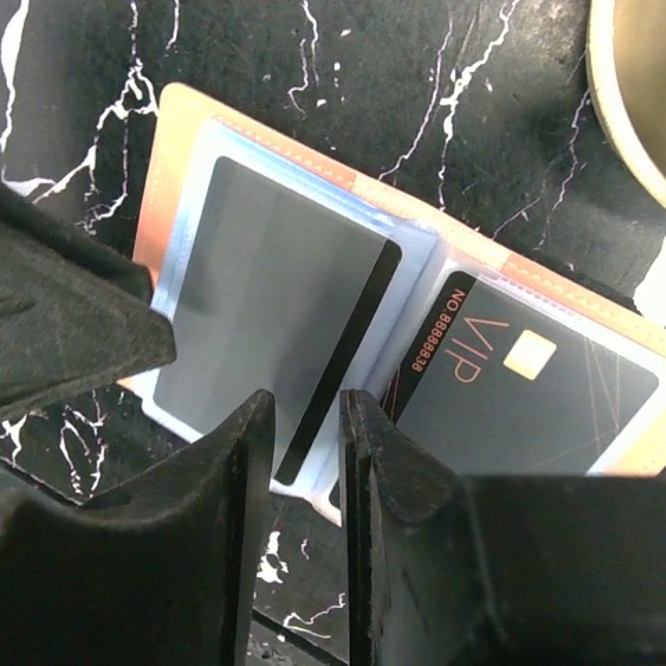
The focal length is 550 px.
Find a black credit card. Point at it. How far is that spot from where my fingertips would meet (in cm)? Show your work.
Where the fingertips would meet: at (305, 399), depth ≈ 14.9 cm
Black credit card: at (502, 389), depth ≈ 13.8 cm
Forward = object depth − fingertip depth = 13.8 − 14.9 = -1.1 cm
Right of the fingertips ≈ 5.0 cm
Down from the fingertips ≈ -0.4 cm
Straight-line distance = √(forward² + right² + down²) = √((-1.1)² + 5.0² + (-0.4)²) = 5.1 cm
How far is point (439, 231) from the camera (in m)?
0.134
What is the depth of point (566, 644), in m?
0.029
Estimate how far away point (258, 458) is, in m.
0.101
